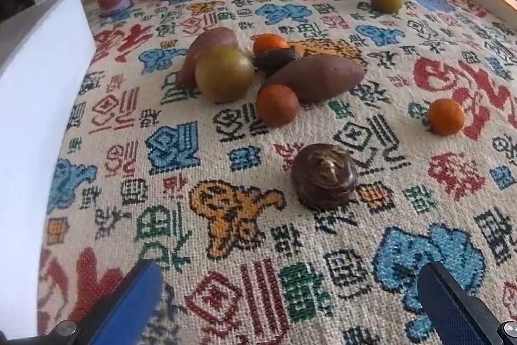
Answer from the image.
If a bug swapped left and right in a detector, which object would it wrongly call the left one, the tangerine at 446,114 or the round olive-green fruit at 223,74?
the tangerine
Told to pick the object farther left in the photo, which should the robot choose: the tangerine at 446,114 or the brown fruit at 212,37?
the brown fruit
